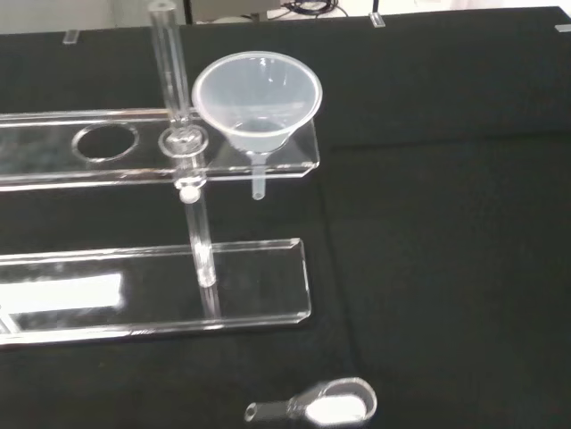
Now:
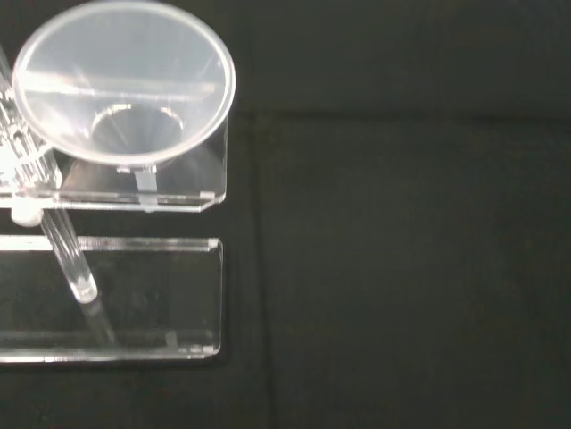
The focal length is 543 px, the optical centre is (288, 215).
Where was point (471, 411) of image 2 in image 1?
[517, 351]
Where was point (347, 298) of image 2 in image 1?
[405, 275]
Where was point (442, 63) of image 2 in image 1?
[463, 102]
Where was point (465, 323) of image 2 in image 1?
[505, 288]
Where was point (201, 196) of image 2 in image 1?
[302, 165]
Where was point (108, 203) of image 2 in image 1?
[242, 174]
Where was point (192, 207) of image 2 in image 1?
[296, 174]
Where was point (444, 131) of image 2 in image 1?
[471, 151]
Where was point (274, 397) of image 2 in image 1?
[356, 346]
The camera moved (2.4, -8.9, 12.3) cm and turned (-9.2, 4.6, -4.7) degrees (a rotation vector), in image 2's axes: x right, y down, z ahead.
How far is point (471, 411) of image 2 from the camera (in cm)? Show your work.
Match in image 1: (517, 351)
Lens distortion: small
With the camera's turn undone = (517, 351) rotated by (9.2, -4.6, 4.7) degrees = (454, 274)
Shift in y = 274 - 411 = -137 px
Pixels from centre = 274 - 215 = 59 px
Depth = (focal length * move down - pixels from centre * move ahead) / shift = (543 * (-8.9) - 59 * 12.3) / (-137) = (-4832.7 - 725.7) / (-137) = -5558.4 / (-137) = 40.6 cm
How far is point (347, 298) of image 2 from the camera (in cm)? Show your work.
Match in image 1: (405, 275)
Lens distortion: small
With the camera's turn undone = (405, 275) rotated by (9.2, -4.6, 4.7) degrees = (358, 195)
Shift in y = 195 - 298 = -103 px
Pixels from centre = 195 - 215 = -20 px
Depth = (focal length * move down - pixels from centre * move ahead) / shift = (543 * (-8.9) - (-20) * 12.3) / (-103) = (-4832.7 - (-246)) / (-103) = -4586.7 / (-103) = 44.5 cm
